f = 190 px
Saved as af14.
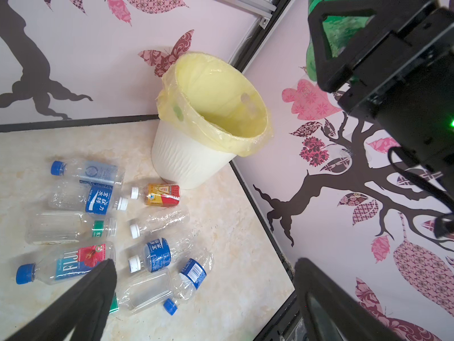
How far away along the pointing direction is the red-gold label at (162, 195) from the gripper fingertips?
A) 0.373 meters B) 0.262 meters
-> A) 0.373 meters
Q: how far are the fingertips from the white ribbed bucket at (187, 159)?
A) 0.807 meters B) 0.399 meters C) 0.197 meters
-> B) 0.399 meters
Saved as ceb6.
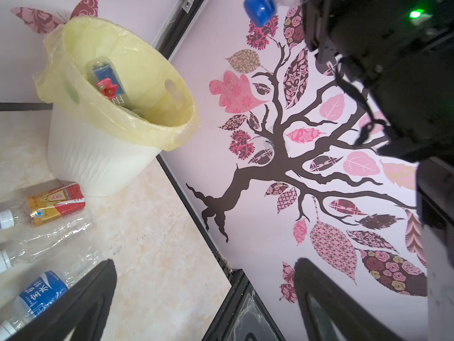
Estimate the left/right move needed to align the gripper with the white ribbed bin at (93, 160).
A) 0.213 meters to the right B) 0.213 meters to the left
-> B) 0.213 meters to the left
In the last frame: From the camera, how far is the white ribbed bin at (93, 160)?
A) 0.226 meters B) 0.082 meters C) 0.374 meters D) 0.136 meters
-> C) 0.374 meters
